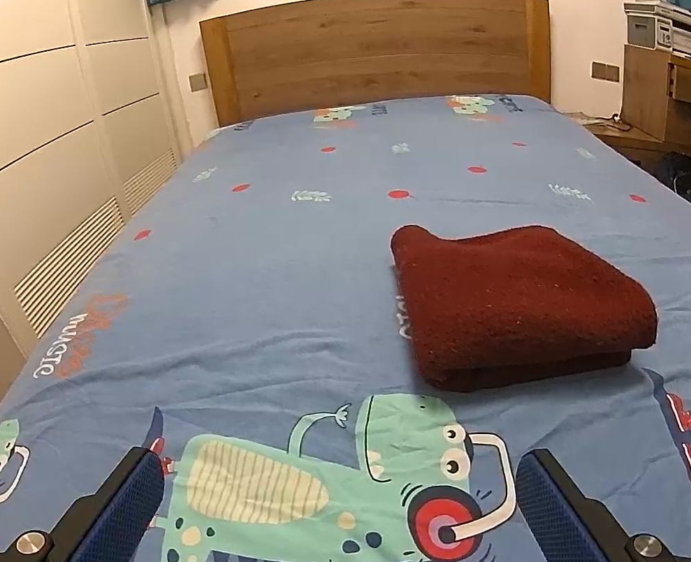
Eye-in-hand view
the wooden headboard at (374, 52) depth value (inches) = 66.7
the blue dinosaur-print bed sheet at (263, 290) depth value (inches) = 23.4
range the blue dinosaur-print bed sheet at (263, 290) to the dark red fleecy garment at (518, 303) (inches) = 13.7
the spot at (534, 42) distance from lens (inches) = 63.1
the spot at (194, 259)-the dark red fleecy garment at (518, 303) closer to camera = dark red fleecy garment at (518, 303)
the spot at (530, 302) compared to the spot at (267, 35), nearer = spot at (530, 302)
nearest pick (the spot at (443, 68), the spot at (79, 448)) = spot at (79, 448)
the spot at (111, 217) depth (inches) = 53.6
